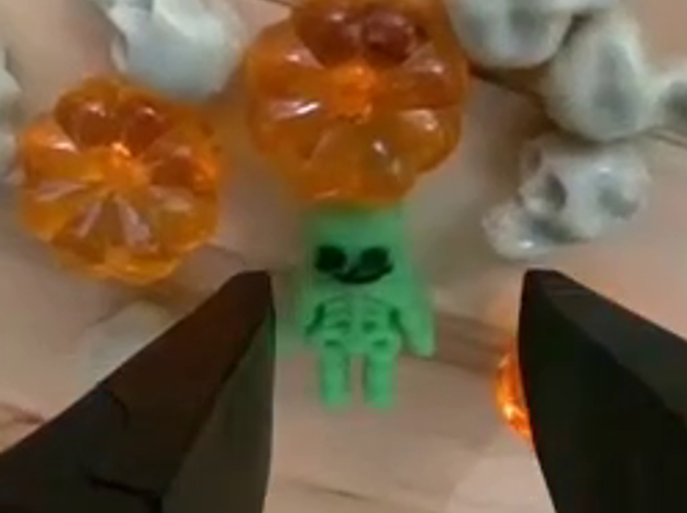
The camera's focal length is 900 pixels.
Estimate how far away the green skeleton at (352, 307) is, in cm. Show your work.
True size ≈ 1.6 cm
Endpoints: (296, 307), (429, 307)
Apparent size = 429 - 296 = 133 px
Depth = focal length * true size / apparent size = 900 * 1.6 / 133 = 10.8 cm
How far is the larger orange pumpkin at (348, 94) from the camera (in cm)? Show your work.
True size ≈ 2.2 cm
Endpoints: (248, 88), (462, 102)
Apparent size = sqrt((462 - 248)^2 + (102 - 88)^2) = 214 px
Depth = focal length * true size / apparent size = 900 * 2.2 / 214 = 9.3 cm
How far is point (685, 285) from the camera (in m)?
0.113
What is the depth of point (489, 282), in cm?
11.6
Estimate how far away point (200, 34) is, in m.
0.091
